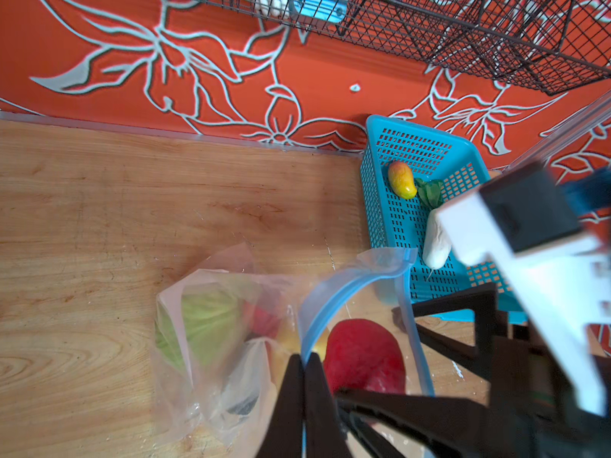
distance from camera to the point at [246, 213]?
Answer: Around 44.5 centimeters.
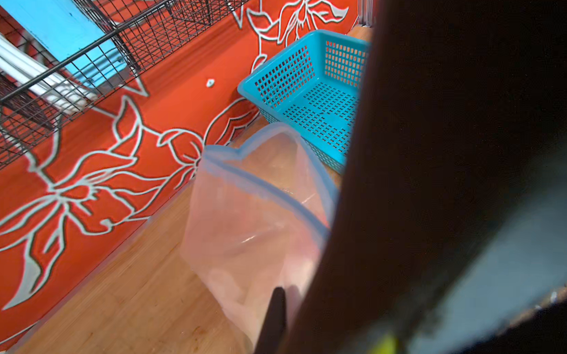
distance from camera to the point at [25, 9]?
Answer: Around 21.1 centimeters.
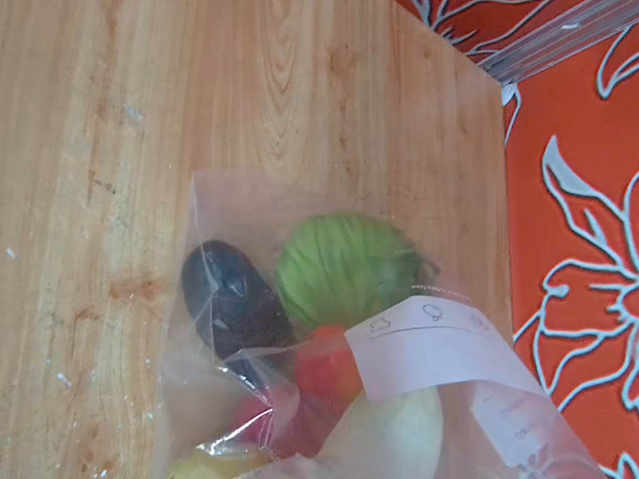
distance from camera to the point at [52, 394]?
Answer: Around 24.2 centimeters.
